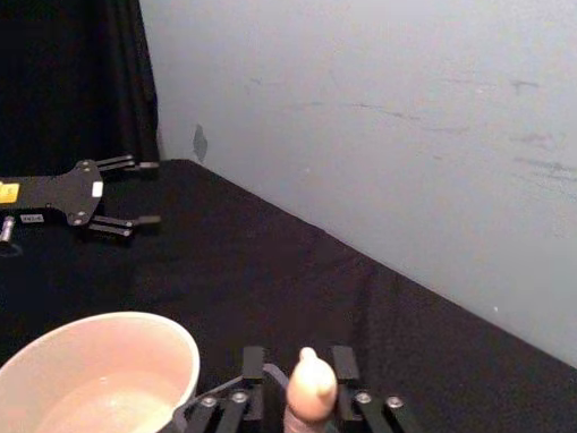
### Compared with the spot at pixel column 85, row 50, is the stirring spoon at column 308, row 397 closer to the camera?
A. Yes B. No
A.

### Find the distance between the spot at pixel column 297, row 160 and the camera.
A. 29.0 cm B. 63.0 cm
B.

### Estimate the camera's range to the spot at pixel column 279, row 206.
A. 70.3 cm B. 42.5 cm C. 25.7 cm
A.

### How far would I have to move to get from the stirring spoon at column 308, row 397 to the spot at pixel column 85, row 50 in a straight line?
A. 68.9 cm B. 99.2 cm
B.

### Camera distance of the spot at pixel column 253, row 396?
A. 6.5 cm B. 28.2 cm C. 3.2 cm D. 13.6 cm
D.

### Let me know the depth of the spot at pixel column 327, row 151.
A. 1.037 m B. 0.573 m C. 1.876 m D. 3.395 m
B.

